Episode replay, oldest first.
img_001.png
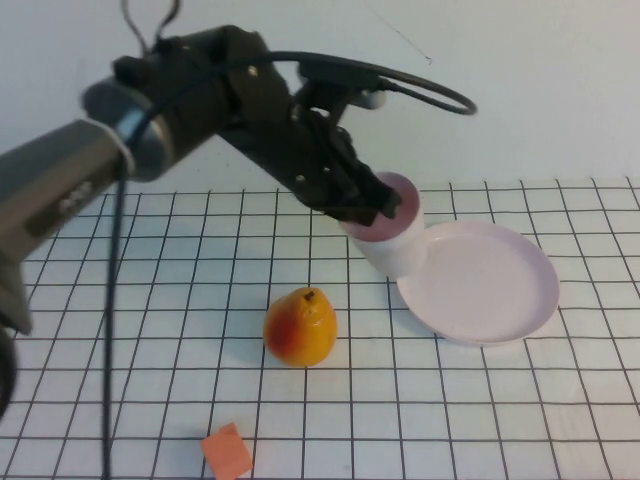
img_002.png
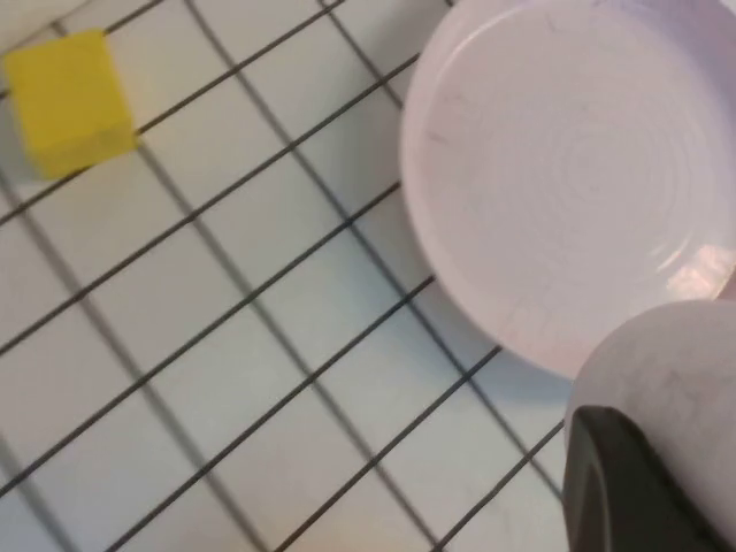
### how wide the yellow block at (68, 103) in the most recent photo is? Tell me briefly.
Approximately 44 millimetres.

